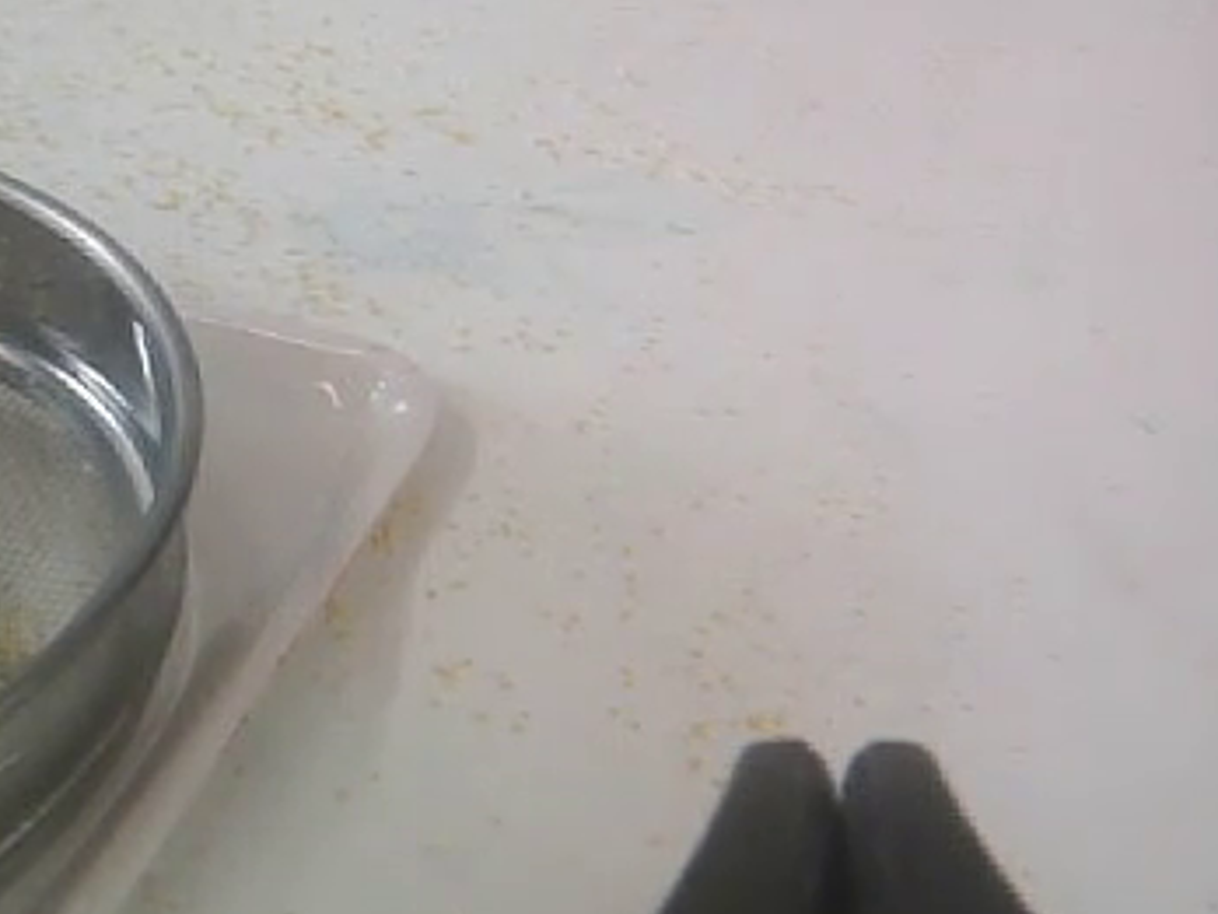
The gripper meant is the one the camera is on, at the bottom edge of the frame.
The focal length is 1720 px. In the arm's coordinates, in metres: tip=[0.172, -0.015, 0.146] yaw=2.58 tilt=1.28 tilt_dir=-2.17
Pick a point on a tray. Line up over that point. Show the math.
Tray: at (323, 439)
Spot straight below the gripper: below the picture
Error right in the picture ≈ -0.086 m
Error up in the picture ≈ 0.232 m
Picture right, in the arm's axes = (cos(yaw), sin(yaw)) = (cos(2.58), sin(2.58)) = (-0.846, 0.533)
Picture up, in the arm's axes = (-sin(yaw), cos(yaw)) = (-0.533, -0.846)
Move = error right × picture right + error up × picture up = -0.086 × (-0.846, 0.533) + 0.232 × (-0.533, -0.846) = (-0.051, -0.242) m
New position = tip + move = (0.172, -0.015) + (-0.051, -0.242) = (0.121, -0.257) m
Length of the move = √((-0.051)² + (-0.242)²) = 0.247 m
Already lined up (within 0.02 m)? 0.247 ≥ 0.02, so no
